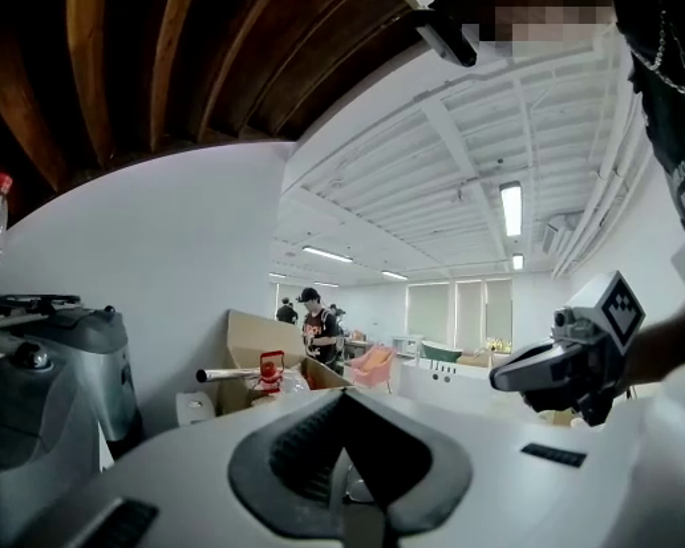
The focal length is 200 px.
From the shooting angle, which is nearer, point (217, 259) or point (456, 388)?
point (217, 259)

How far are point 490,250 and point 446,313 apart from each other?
2695mm

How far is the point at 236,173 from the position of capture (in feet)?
3.990

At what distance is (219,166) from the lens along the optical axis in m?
1.119

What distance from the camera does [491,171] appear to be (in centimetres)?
166.6

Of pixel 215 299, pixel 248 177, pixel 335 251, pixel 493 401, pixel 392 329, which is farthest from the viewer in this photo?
pixel 392 329

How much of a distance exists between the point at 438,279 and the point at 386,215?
4.010 m

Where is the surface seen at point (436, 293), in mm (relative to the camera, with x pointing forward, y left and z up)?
(5995, -2964, -597)

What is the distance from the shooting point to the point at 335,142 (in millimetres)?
1374

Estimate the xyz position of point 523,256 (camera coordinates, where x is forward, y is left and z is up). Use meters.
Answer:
(3.060, -3.416, 0.399)

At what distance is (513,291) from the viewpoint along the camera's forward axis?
14.888 ft

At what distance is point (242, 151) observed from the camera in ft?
4.046

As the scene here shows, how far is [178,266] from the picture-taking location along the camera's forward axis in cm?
95.1

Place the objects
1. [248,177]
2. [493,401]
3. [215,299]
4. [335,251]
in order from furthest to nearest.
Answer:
[335,251] > [493,401] > [248,177] > [215,299]

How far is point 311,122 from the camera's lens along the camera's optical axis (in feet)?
4.474

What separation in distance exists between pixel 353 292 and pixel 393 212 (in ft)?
15.270

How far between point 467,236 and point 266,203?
131.32 inches

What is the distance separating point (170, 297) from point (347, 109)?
152.1cm

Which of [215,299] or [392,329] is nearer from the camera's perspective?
[215,299]

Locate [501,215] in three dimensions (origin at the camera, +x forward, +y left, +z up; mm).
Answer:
(2337, -2182, 850)

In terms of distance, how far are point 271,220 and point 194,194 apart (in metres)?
0.564

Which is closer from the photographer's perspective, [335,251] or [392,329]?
[335,251]

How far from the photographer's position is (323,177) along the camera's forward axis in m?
2.154
